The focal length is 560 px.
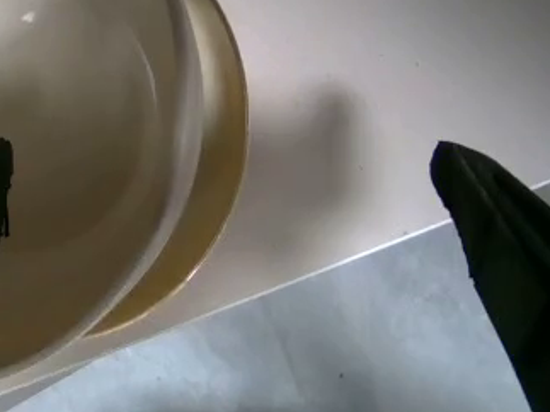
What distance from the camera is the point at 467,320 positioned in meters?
0.583

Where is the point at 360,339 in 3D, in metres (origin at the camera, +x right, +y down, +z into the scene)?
(0.084, 0.136, 0.599)

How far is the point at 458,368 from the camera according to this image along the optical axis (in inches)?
23.04

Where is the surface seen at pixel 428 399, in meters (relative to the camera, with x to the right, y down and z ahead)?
(0.147, 0.189, 0.591)

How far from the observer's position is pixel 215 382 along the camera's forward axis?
0.626 meters

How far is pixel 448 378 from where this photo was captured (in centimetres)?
58.7

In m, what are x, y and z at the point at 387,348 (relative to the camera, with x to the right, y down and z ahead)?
(0.110, 0.142, 0.596)

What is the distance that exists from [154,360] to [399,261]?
292 millimetres

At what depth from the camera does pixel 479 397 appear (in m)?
0.583

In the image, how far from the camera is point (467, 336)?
0.584m

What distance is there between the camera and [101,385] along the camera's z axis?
0.649 metres

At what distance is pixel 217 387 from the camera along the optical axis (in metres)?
0.626

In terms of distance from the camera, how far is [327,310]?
603mm
